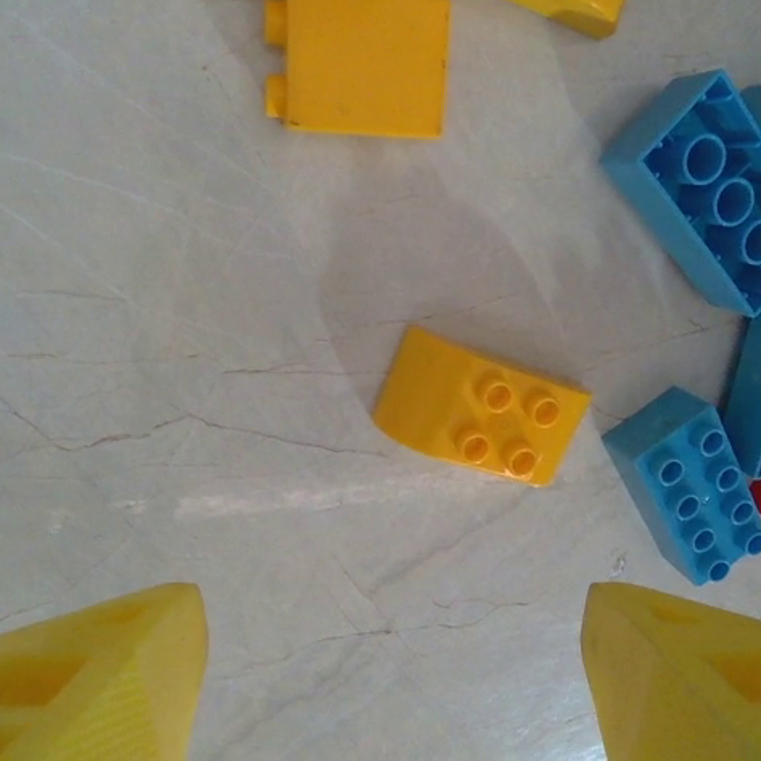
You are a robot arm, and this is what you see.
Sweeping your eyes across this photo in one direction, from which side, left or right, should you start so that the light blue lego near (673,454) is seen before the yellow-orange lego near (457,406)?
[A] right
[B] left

A

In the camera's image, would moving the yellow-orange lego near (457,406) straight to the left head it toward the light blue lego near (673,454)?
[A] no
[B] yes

A

